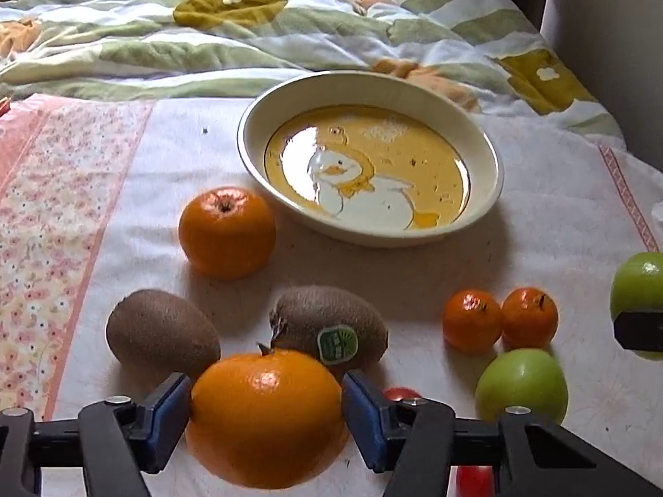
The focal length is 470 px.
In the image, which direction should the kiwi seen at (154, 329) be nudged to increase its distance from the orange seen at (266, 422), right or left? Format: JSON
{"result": "left"}
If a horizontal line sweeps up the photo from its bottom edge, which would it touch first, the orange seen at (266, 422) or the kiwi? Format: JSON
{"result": "the orange"}
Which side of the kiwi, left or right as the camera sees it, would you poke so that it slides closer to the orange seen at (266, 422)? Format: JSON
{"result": "left"}
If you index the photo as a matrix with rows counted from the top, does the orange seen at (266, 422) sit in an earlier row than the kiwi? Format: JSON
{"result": "no"}
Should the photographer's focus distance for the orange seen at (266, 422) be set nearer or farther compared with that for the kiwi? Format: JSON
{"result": "nearer"}
